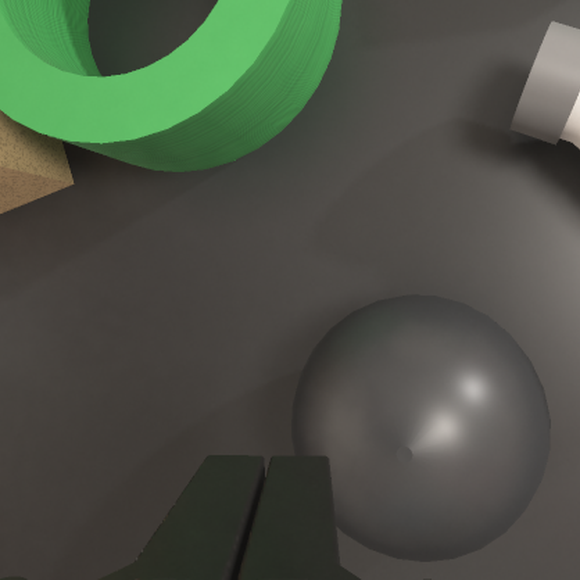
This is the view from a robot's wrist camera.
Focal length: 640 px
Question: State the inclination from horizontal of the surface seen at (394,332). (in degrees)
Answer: 50

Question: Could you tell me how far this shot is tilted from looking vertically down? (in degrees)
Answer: 16

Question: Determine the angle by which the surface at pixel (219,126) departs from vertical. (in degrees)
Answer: 0

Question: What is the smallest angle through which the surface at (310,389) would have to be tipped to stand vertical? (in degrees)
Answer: 36

